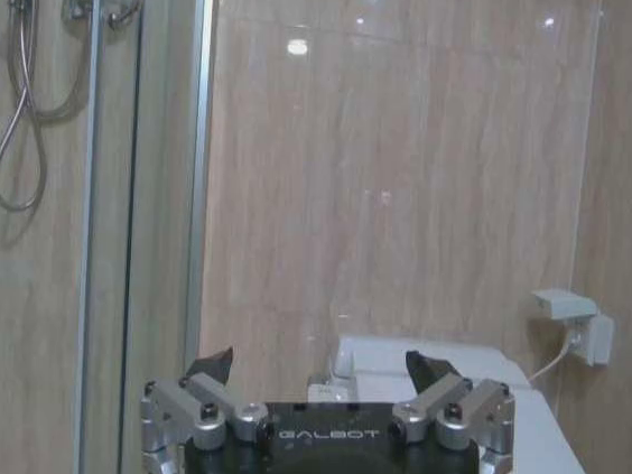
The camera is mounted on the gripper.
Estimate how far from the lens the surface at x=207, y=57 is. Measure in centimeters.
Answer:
94.7 cm
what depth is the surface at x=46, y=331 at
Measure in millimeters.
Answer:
926 mm
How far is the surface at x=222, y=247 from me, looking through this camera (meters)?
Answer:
0.973 m
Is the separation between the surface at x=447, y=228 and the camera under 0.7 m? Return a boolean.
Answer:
false
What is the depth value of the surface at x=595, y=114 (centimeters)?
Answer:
103.8 cm
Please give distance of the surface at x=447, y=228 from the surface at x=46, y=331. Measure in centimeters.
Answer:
109.6 cm
